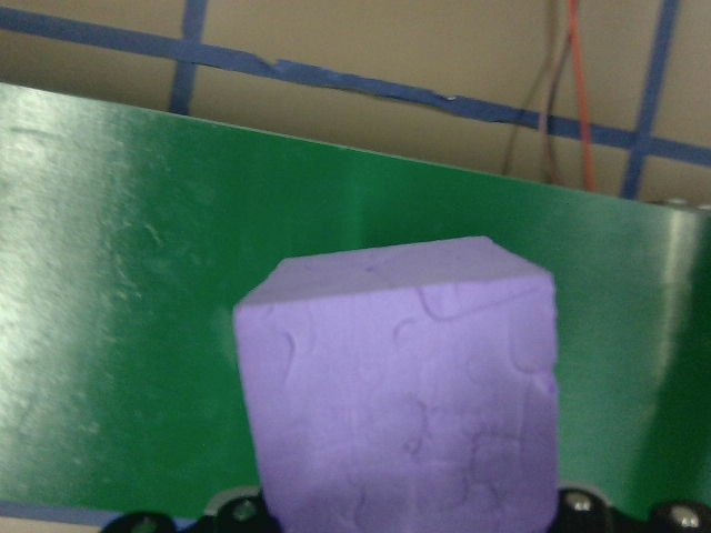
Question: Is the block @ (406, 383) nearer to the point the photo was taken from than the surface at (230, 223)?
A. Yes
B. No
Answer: A.

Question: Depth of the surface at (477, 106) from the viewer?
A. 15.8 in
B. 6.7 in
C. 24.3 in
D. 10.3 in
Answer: D.

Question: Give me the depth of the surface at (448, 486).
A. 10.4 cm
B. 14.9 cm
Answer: A.

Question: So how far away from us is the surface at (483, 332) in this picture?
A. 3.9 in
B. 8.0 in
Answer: A.

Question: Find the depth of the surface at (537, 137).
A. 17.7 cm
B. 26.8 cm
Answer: B.

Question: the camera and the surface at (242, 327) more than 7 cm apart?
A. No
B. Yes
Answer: B.

